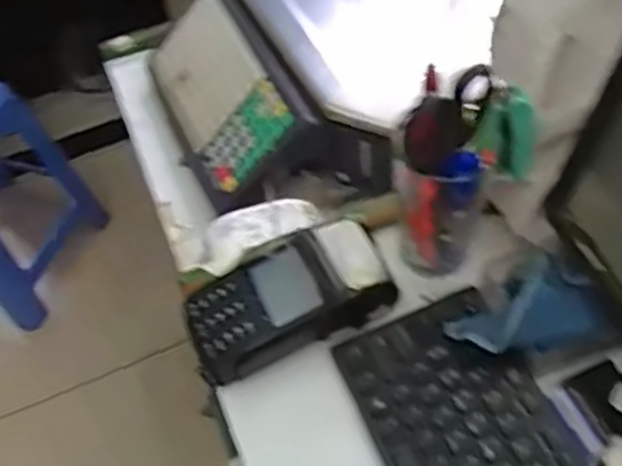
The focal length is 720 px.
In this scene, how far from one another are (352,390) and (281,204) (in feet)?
0.761

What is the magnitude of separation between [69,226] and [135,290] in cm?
21.0

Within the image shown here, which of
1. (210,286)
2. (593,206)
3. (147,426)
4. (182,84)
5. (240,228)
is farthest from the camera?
(147,426)

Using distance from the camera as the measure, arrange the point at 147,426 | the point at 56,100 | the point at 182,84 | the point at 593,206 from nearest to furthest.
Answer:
1. the point at 593,206
2. the point at 182,84
3. the point at 147,426
4. the point at 56,100

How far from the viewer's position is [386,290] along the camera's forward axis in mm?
561

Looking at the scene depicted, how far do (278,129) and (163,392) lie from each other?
0.902 m

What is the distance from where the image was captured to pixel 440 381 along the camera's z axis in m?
0.523

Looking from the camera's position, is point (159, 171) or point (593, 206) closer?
point (593, 206)

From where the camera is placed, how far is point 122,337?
1570 mm

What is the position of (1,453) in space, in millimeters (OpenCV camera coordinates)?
(-616, 440, 1442)

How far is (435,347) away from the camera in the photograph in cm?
53.9

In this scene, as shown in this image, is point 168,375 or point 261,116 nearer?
point 261,116

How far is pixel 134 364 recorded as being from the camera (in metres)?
1.530

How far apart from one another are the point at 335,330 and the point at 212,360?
96 millimetres

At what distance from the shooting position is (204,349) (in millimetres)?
546

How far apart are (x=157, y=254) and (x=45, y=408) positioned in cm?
41.0

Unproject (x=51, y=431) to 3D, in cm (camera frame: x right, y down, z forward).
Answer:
(-52.7, 40.5, 147.3)

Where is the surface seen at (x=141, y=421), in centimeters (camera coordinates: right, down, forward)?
(-34.5, 38.5, 147.3)

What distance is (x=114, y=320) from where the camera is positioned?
160.9cm

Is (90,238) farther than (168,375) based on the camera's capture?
Yes

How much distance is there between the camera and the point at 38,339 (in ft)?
5.247

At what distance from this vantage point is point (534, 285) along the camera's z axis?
503 mm

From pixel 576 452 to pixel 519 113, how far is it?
23.5 centimetres
